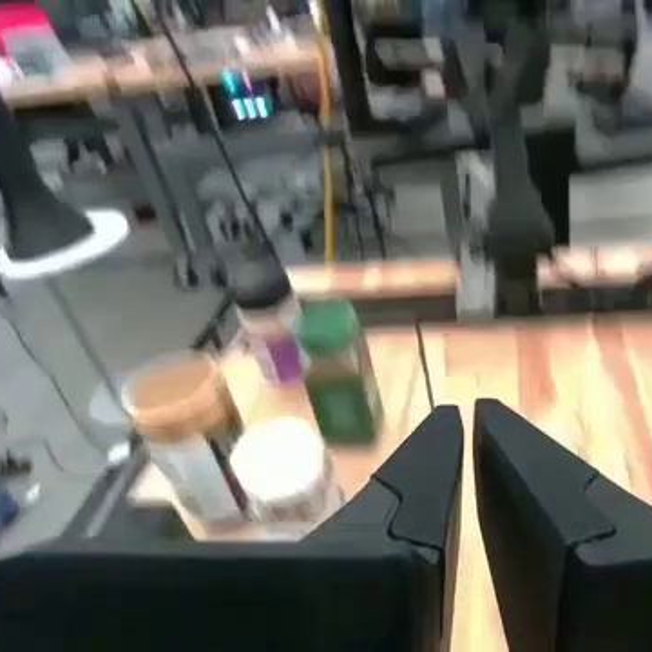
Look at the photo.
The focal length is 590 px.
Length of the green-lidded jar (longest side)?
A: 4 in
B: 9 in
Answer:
A
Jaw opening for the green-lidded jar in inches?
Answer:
2 in.
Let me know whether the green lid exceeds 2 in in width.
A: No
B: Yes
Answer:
A
